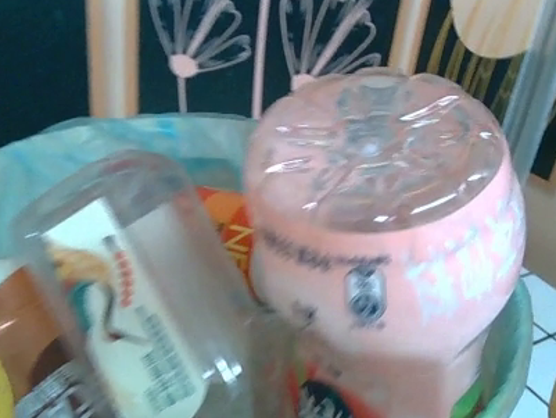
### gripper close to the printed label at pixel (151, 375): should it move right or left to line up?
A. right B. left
B

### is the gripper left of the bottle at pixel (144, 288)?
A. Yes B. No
B

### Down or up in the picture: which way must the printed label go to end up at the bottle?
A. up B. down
A

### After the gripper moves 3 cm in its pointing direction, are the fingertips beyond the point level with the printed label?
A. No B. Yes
A

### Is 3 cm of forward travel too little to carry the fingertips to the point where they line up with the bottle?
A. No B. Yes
B

